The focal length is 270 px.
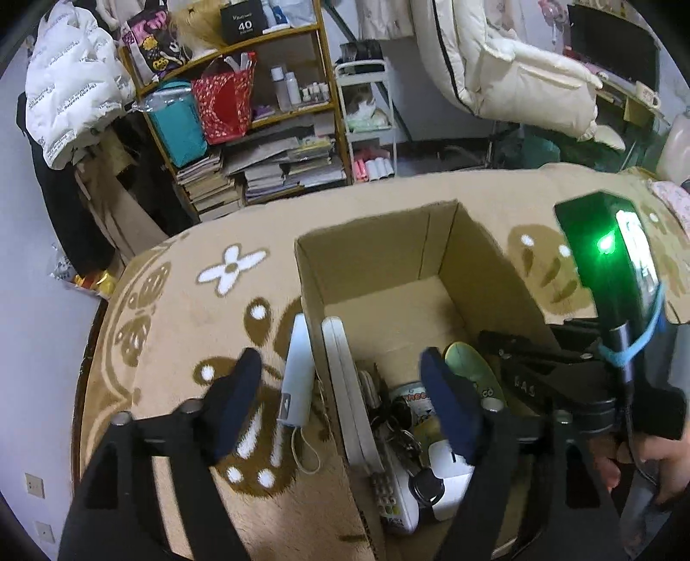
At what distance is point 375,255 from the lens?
0.237m

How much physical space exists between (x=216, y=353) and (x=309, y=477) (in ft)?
0.554

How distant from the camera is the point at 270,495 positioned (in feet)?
0.586

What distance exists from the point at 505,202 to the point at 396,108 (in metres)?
1.009

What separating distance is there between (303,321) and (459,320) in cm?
15.9

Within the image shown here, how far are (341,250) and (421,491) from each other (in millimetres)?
203

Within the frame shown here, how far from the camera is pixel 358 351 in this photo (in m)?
0.254

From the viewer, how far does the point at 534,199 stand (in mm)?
366

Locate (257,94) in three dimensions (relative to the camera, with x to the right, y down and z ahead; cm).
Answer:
(-32.6, -73.1, 81.5)

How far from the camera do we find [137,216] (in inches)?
31.18

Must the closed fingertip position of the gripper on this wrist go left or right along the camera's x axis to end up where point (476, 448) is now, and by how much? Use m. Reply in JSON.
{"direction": "right", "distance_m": 0.040}

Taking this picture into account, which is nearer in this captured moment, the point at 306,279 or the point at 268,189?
the point at 306,279

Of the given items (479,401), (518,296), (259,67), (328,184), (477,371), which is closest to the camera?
(479,401)

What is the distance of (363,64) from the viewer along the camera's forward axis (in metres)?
0.694

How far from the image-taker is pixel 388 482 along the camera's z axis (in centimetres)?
15.2

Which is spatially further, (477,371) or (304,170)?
(304,170)

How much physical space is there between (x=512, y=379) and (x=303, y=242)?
0.564ft

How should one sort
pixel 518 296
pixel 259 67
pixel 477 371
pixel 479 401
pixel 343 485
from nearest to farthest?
1. pixel 479 401
2. pixel 518 296
3. pixel 343 485
4. pixel 477 371
5. pixel 259 67

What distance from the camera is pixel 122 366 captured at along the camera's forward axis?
0.285m

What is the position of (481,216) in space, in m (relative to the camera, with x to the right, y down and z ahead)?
(0.211, -0.098, 0.351)

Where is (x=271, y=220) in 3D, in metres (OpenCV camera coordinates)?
(-0.113, -0.099, 0.415)

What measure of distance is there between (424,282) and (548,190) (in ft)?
1.232

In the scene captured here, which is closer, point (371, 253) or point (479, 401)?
point (479, 401)

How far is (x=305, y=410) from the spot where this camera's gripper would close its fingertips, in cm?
12.1

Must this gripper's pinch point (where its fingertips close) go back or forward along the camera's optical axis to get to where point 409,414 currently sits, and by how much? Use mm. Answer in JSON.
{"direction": "forward", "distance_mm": 50}

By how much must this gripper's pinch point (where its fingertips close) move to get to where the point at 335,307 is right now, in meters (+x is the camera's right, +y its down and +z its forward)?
(-0.005, -0.007, 0.153)

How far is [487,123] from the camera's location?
113.3cm
